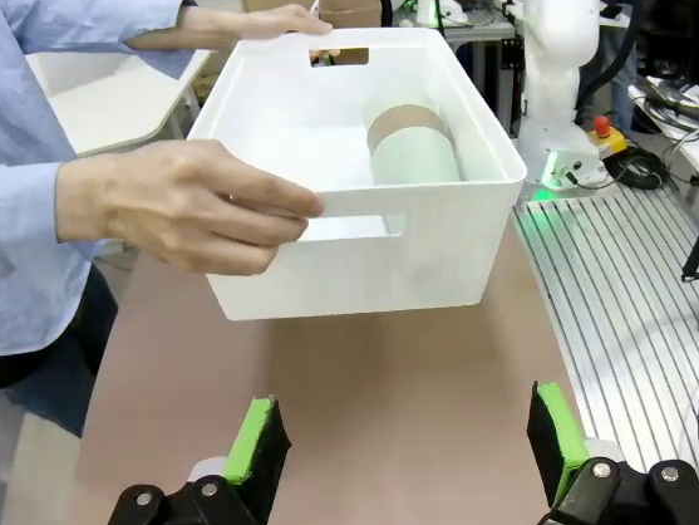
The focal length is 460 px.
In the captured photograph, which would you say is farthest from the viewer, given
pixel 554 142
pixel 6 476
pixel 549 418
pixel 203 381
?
pixel 6 476

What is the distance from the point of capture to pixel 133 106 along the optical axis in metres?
1.21

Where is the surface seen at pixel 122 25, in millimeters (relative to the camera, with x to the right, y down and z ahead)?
(-301, -311, 489)

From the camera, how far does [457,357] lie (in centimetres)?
51.0

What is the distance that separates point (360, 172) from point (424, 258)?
0.711ft

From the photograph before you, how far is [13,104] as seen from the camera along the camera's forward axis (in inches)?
17.52

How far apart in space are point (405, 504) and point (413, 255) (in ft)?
0.82

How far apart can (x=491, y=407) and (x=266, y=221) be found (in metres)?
0.34

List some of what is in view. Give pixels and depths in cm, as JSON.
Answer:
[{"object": "tan cup", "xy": [399, 119], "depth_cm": 45.2}, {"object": "mint-green cup", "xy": [416, 160], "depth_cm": 41.1}]

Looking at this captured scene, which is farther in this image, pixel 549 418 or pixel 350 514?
pixel 350 514

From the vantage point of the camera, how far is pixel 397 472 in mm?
424

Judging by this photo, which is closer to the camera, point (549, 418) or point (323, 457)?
point (549, 418)

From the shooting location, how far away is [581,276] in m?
0.73

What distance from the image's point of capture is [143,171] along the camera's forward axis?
0.775 feet

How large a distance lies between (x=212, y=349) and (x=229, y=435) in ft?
0.41

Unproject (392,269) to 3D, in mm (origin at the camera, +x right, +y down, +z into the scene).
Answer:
(33, 5, 346)

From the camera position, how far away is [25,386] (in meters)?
0.61

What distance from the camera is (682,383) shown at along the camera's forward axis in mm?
557
